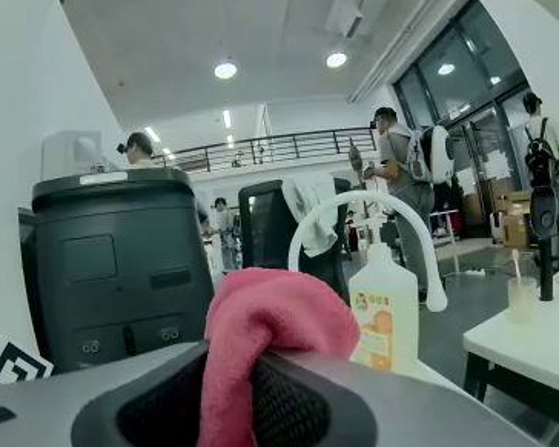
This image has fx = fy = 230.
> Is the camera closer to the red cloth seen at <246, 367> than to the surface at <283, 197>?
Yes.
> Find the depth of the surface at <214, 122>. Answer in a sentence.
The image puts the surface at <214, 122> at a depth of 5.58 meters.
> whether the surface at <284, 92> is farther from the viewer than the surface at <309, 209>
Yes.
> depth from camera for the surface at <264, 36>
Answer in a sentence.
The surface at <264, 36> is at a depth of 4.39 meters.
